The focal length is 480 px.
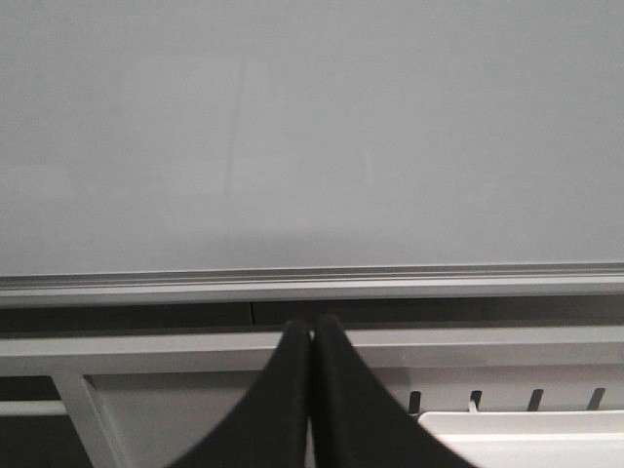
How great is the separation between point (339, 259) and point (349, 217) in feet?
0.093

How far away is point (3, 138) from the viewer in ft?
0.760

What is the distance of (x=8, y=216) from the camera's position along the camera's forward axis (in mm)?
253

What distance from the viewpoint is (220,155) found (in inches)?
9.34

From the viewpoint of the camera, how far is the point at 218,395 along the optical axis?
0.332 m

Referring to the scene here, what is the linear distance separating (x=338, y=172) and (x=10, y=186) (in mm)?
167

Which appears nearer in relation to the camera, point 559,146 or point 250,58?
point 250,58

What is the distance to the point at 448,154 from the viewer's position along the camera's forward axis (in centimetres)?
23.7

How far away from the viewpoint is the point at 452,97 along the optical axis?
22.2cm

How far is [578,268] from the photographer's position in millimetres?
271

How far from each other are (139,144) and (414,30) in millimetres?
139

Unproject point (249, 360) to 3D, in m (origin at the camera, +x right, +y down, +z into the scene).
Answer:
(-0.043, 0.087, 0.306)

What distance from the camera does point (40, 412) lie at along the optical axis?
0.338m

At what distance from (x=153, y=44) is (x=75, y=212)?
10.0cm

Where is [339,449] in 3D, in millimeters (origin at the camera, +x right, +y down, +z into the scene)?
(3, 30, 64)

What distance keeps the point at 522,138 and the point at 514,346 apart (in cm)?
14.1

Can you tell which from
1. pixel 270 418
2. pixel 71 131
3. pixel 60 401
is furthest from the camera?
pixel 60 401

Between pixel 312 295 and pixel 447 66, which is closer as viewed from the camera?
pixel 447 66

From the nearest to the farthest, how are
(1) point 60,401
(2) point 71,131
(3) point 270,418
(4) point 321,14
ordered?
(3) point 270,418 < (4) point 321,14 < (2) point 71,131 < (1) point 60,401

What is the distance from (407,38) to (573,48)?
0.238 feet

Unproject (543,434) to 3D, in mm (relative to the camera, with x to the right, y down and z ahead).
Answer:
(157, 145, 332)

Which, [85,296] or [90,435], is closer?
[85,296]

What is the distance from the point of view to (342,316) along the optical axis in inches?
11.72
